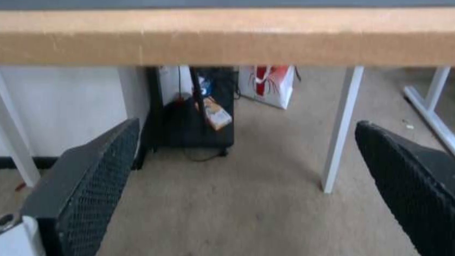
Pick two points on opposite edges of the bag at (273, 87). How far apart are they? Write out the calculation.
Physical span: about 30.0 cm
Opposite edges: (239, 87), (292, 87)
Span in pixels = 292 - 239 = 53 px
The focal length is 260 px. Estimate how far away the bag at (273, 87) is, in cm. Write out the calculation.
Depth = focal length * physical span / span in pixels = 260 * 30.0 / 53 = 147.2 cm
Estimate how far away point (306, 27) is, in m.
0.182
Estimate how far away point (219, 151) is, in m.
1.232
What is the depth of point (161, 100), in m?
1.163
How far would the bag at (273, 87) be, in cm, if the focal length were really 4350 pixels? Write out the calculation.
Depth = focal length * physical span / span in pixels = 4350 * 30.0 / 53 = 2462.3 cm
